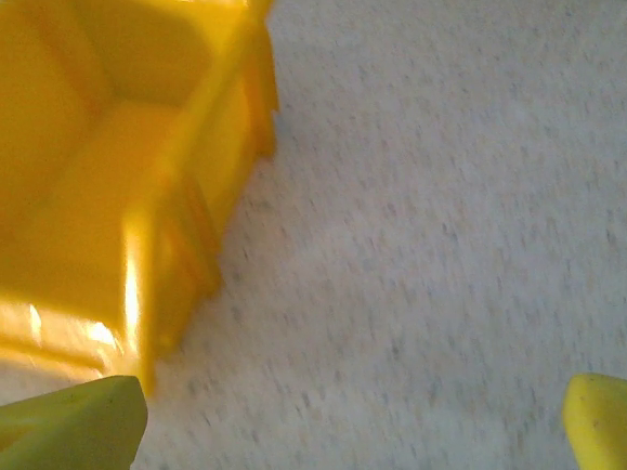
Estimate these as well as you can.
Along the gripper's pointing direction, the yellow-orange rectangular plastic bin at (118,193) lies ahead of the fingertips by 6 inches.
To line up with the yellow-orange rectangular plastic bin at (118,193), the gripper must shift left.
